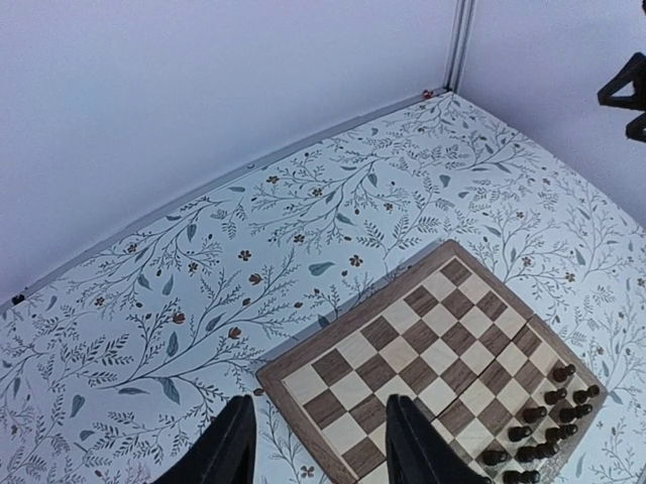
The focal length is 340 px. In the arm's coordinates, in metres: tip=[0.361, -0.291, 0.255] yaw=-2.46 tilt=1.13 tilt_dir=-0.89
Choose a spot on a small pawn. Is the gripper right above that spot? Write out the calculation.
Small pawn: at (581, 395)
Where the gripper would land: (322, 454)
Offset right in the picture ≈ 0.277 m
Offset up in the picture ≈ 0.020 m
Picture right, in the arm's axes = (cos(yaw), sin(yaw)) = (cos(-2.46), sin(-2.46)) = (-0.777, -0.630)
Picture up, in the arm's axes = (-sin(yaw), cos(yaw)) = (0.630, -0.777)
Move = offset right * picture right + offset up * picture up = 0.277 * (-0.777, -0.630) + 0.020 * (0.630, -0.777) = (-0.203, -0.190) m
Target = tip + move = (0.361, -0.291) + (-0.203, -0.190) = (0.158, -0.481) m
Distance to move = sqrt((-0.203)^2 + (-0.190)^2) = 0.278 m
Lined up (within 0.02 m)? 0.278 >= 0.02, so no
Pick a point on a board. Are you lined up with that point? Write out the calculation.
Board: at (445, 338)
Where the gripper would land: (322, 454)
Offset right in the picture ≈ 0.128 m
Offset up in the picture ≈ 0.112 m
Picture right, in the arm's axes = (cos(yaw), sin(yaw)) = (cos(-2.46), sin(-2.46)) = (-0.777, -0.630)
Picture up, in the arm's axes = (-sin(yaw), cos(yaw)) = (0.630, -0.777)
Move = offset right * picture right + offset up * picture up = 0.128 * (-0.777, -0.630) + 0.112 * (0.630, -0.777) = (-0.029, -0.168) m
Target = tip + move = (0.361, -0.291) + (-0.029, -0.168) = (0.332, -0.459) m
Distance to move = sqrt((-0.029)^2 + (-0.168)^2) = 0.170 m
Lined up (within 0.02 m)? 0.170 >= 0.02, so no
